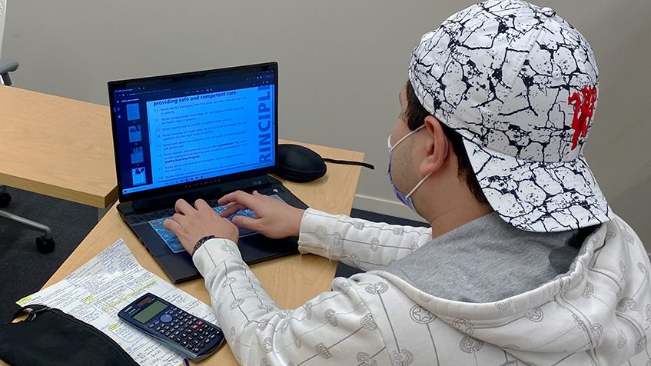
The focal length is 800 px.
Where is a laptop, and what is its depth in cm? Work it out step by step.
Pixel: (195, 154)
Opposite edges: (174, 282), (212, 71)
Span in pixels = sqrt((212 - 174)^2 + (282 - 71)^2) = 214 px
Actual span: about 37.3 cm
Depth = focal length * actual span / span in pixels = 800 * 37.3 / 214 = 139.4 cm
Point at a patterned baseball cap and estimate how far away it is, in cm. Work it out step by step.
Pixel: (516, 109)
Opposite edges: (470, 6), (573, 227)
Span in pixels = sqrt((573 - 470)^2 + (227 - 6)^2) = 244 px
Actual span: about 27.2 cm
Depth = focal length * actual span / span in pixels = 800 * 27.2 / 244 = 89.2 cm
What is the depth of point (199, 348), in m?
1.127
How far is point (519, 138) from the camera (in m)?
0.891
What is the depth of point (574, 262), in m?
0.887
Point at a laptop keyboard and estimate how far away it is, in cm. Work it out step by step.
Pixel: (174, 241)
Opposite edges: (140, 217), (280, 199)
Span in pixels = sqrt((280 - 140)^2 + (217 - 199)^2) = 141 px
Actual span: about 24.5 cm
Depth = focal length * actual span / span in pixels = 800 * 24.5 / 141 = 139.0 cm
